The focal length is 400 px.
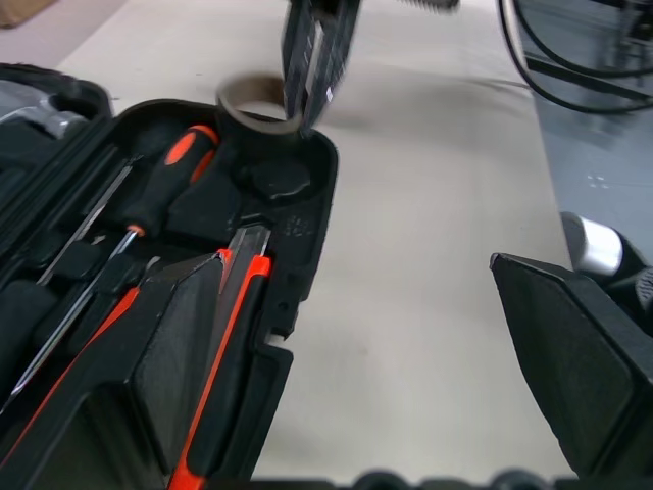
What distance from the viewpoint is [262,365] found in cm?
16.5

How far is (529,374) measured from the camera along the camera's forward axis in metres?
0.09

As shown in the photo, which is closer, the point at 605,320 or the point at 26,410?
the point at 605,320

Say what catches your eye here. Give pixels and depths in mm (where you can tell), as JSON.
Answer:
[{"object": "utility knife", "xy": [239, 296], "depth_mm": 184}, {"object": "ring", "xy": [250, 107]}]

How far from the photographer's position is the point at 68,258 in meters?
0.19

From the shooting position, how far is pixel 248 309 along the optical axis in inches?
7.10

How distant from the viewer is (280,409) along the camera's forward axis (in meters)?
0.17

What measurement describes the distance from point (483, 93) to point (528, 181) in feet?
0.32

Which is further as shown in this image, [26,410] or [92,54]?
[92,54]

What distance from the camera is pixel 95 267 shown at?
0.615 feet

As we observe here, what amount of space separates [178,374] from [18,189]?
189mm

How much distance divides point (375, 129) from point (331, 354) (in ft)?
0.55

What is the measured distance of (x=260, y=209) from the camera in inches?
8.49

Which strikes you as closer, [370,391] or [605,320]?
[605,320]

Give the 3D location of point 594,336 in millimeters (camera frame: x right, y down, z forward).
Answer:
(44, 15, 66)

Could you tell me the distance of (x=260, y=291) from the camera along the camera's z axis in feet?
0.61

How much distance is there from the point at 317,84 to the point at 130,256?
121 millimetres

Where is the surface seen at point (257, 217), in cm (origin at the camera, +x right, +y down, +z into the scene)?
(-3.6, -1.5, 21.2)
